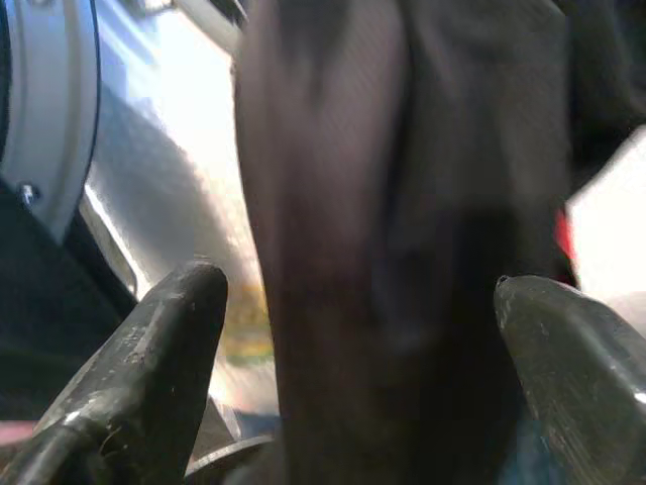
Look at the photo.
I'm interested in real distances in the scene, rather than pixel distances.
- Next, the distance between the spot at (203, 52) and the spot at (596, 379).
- I get 23.9 cm.
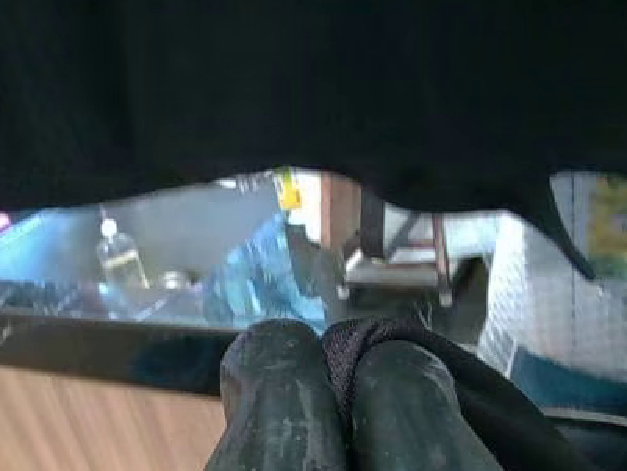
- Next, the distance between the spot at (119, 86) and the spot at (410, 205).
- I get 10.4 cm.
